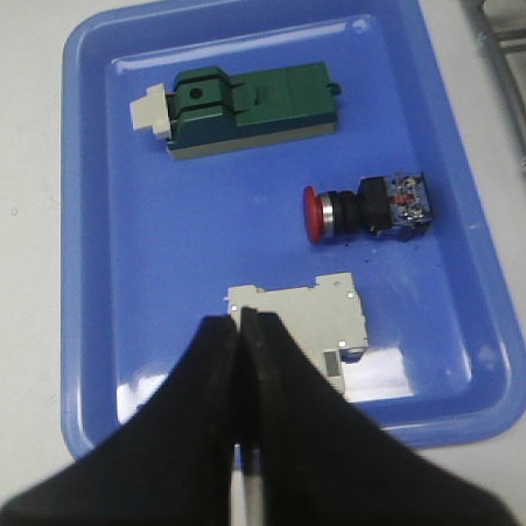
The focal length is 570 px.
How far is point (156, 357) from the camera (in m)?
0.36
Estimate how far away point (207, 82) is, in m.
0.38
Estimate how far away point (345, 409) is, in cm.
8.0
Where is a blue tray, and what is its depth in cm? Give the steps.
Pixel: (161, 233)
Endpoints: (63, 215), (479, 204)
Span in pixels = √((479 - 63)² + (215 - 204)²) = 416 px
True span ≈ 26.3 cm
Depth = focal length × true span / span in pixels = 570 × 26.3 / 416 = 36.0 cm
